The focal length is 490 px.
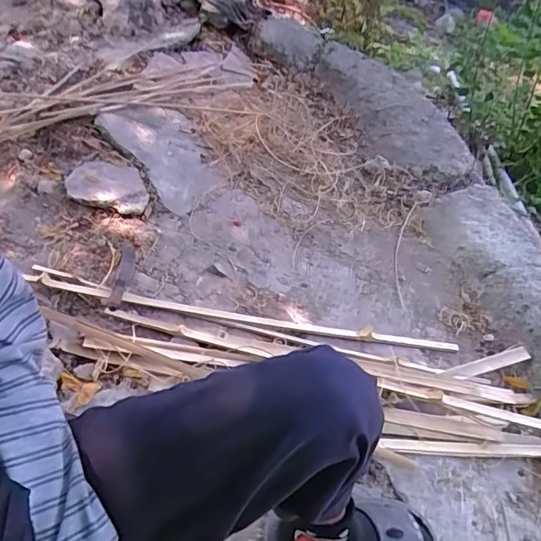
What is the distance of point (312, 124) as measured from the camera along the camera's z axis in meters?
1.76

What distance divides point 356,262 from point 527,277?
17.50 inches

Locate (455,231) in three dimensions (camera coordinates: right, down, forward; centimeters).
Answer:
(54.1, -11.3, 143.9)

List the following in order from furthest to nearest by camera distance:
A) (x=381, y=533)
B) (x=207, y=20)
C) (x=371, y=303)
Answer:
(x=207, y=20) > (x=371, y=303) > (x=381, y=533)

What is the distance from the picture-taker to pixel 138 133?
153.3cm

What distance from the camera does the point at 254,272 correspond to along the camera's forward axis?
49.58 inches

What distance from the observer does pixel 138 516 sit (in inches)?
17.61

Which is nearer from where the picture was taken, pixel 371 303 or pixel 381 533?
pixel 381 533

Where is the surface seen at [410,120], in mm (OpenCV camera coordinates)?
(516, -553, 1807)

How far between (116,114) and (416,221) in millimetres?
993

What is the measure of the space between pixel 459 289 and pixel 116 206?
0.95m

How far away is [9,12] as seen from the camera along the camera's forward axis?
2.22m

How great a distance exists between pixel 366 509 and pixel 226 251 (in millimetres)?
708

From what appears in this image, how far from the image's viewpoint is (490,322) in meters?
1.23

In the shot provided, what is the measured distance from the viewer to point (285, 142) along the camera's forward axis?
1.67 m

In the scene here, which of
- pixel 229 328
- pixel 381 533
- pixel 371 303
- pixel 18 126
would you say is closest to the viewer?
pixel 381 533

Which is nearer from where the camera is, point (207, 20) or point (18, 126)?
point (18, 126)

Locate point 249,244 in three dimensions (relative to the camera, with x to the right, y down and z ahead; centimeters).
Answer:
(-5.6, -7.0, 133.2)

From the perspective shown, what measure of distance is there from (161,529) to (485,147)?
7.096 ft

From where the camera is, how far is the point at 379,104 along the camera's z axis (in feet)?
6.13

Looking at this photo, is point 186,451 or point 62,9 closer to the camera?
point 186,451

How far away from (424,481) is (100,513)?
28.13 inches

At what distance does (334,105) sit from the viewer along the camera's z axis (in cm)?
190.5
